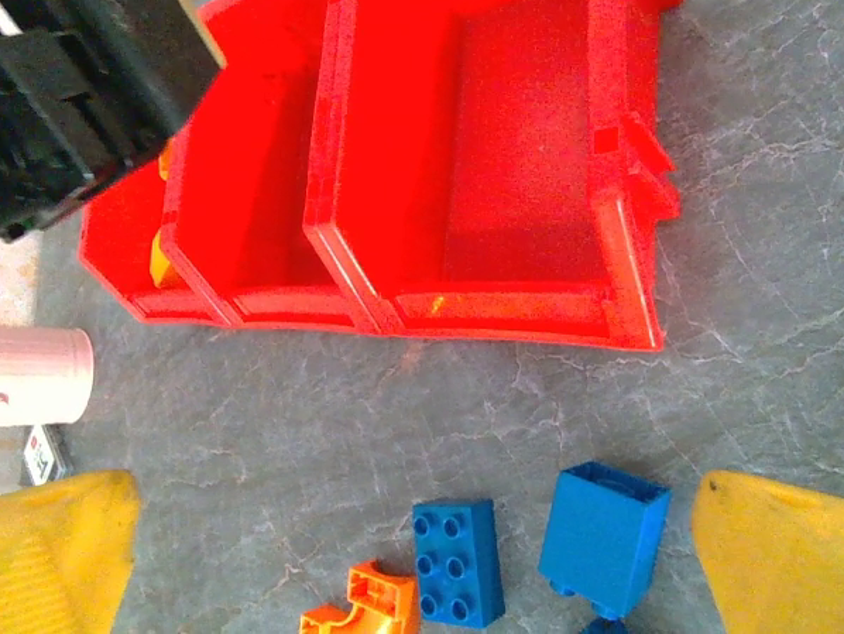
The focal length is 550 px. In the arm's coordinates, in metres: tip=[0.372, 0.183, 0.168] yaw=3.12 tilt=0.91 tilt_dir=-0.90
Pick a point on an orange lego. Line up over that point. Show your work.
Orange lego: pixel (386, 599)
Where the gripper would land: (668, 446)
Gap right in the image ≈ -0.128 m
Gap up in the image ≈ -0.075 m
Image right, in the arm's axes = (cos(yaw), sin(yaw)) = (cos(3.12), sin(3.12)) = (-1.000, 0.022)
Image up, in the arm's axes = (-sin(yaw), cos(yaw)) = (-0.022, -1.000)
Move = gap right × image right + gap up × image up = -0.128 × (-1.000, 0.022) + (-0.075) × (-0.022, -1.000) = (0.130, 0.072) m
New position = tip + move = (0.372, 0.183) + (0.130, 0.072) = (0.502, 0.255) m
Distance to move = √(0.130² + 0.072²) = 0.149 m
Lined up before the move (within 0.02 m)? 0.149 ≥ 0.02, so no
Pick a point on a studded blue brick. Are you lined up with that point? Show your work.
Studded blue brick: pixel (457, 564)
Where the gripper would land: (668, 446)
Gap right in the image ≈ -0.083 m
Gap up in the image ≈ -0.051 m
Image right, in the arm's axes = (cos(yaw), sin(yaw)) = (cos(3.12), sin(3.12)) = (-1.000, 0.022)
Image up, in the arm's axes = (-sin(yaw), cos(yaw)) = (-0.022, -1.000)
Move = gap right × image right + gap up × image up = -0.083 × (-1.000, 0.022) + (-0.051) × (-0.022, -1.000) = (0.084, 0.049) m
New position = tip + move = (0.372, 0.183) + (0.084, 0.049) = (0.456, 0.232) m
Distance to move = √(0.084² + 0.049²) = 0.097 m
Lined up (within 0.02 m)? 0.097 ≥ 0.02, so no
